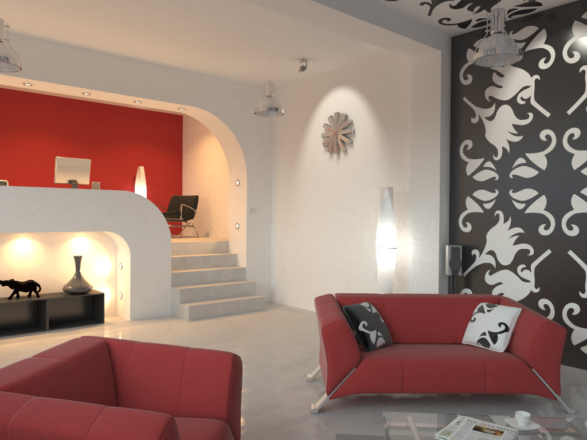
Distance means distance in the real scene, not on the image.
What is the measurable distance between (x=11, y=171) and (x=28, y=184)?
0.32m

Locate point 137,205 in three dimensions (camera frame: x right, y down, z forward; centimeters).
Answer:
(-211, -19, 685)

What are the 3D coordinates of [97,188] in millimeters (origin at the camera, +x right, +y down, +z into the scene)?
(-2772, -449, 7177)

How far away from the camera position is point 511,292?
17.4ft

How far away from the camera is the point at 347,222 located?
23.2 feet

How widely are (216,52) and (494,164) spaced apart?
3.65 meters

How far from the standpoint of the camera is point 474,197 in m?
5.63

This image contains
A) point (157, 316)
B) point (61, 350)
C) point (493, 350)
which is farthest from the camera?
point (157, 316)

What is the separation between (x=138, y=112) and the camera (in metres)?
9.98

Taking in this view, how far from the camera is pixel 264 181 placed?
827 centimetres

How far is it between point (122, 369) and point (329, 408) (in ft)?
5.50

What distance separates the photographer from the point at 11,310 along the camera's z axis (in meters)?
6.25

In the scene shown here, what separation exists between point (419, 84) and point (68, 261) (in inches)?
197

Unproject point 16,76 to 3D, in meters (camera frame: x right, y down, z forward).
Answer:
(-3.20, -1.66, 5.88)

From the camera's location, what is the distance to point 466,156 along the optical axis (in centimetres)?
571

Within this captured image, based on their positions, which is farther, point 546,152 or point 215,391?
point 546,152

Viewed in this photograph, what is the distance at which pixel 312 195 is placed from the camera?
7.62m

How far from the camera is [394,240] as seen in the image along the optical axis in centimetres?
600

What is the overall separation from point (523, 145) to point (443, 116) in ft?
3.11

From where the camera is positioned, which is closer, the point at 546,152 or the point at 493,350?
the point at 493,350

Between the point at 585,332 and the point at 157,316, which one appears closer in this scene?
the point at 585,332

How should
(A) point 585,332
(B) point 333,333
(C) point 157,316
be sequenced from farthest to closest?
(C) point 157,316
(A) point 585,332
(B) point 333,333

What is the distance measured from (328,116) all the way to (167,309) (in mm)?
3588
